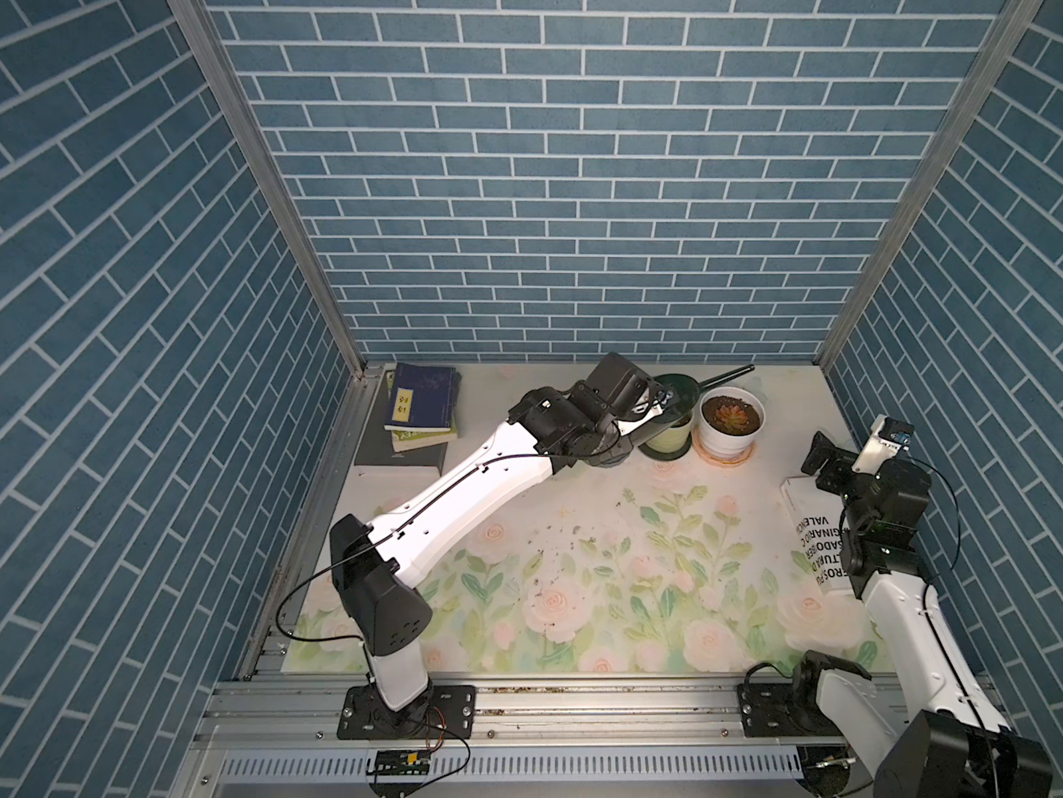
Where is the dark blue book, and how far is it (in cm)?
(412, 382), 108.7 cm
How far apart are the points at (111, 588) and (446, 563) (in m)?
0.46
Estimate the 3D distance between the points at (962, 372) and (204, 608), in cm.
128.5
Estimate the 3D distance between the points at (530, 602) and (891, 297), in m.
0.95
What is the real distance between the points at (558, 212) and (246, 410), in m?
0.67
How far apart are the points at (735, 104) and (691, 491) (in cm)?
70.7
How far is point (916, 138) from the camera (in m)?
0.86
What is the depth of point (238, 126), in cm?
81.2
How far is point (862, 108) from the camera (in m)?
0.82
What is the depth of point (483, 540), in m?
0.94
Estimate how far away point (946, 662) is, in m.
0.47
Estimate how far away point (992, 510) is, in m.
0.77
